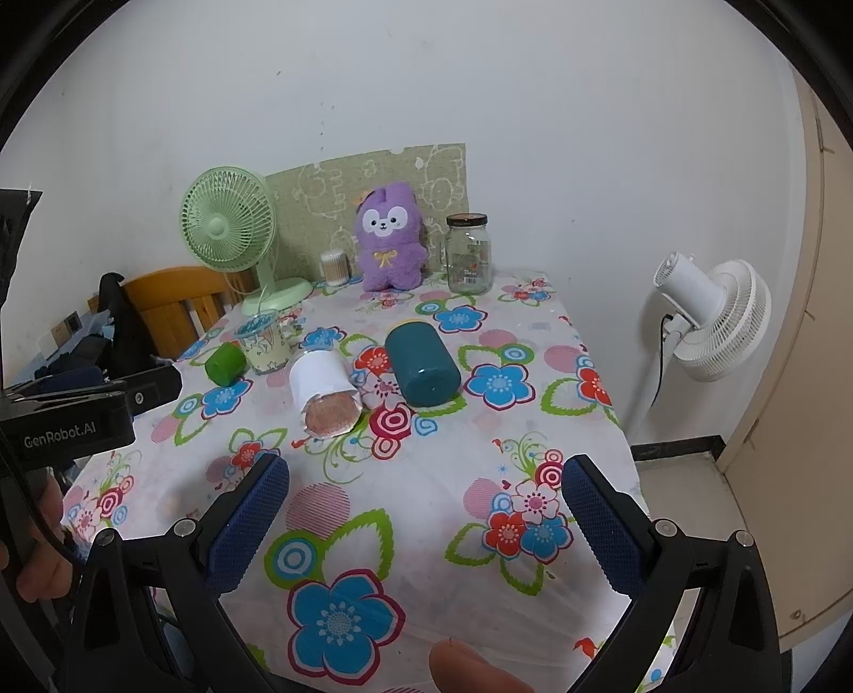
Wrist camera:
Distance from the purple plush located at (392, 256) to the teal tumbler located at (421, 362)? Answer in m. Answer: 0.340 m
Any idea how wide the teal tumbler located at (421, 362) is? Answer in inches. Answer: 2.4 in
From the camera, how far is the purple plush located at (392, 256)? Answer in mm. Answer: 599 mm
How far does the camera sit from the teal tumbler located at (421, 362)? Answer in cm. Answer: 33.2 cm
